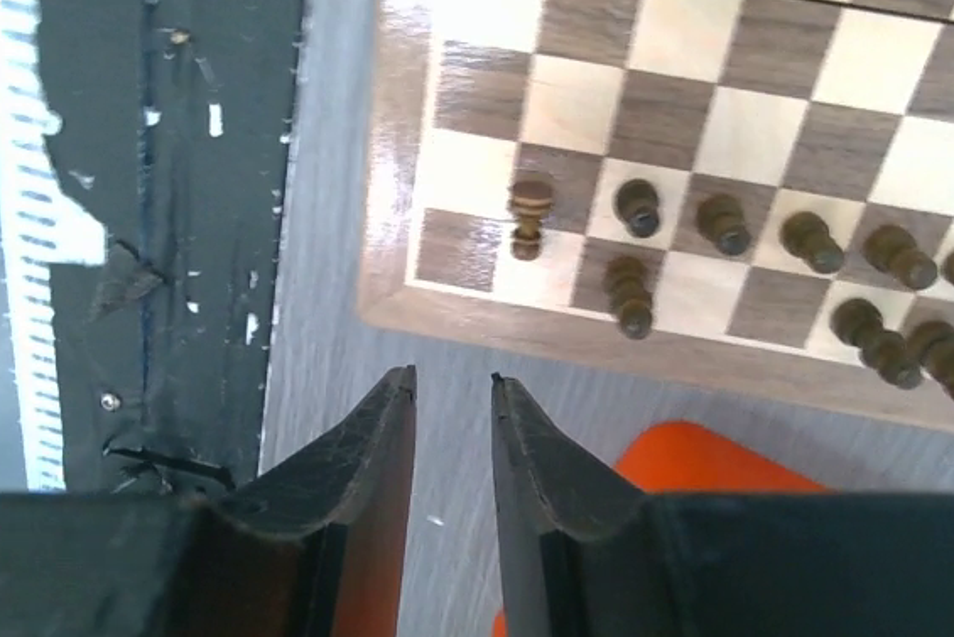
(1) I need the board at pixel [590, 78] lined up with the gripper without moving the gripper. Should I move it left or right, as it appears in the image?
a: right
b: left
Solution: b
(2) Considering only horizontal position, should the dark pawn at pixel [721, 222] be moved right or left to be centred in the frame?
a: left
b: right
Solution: a
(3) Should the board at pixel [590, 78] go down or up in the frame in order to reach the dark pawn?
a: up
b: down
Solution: b
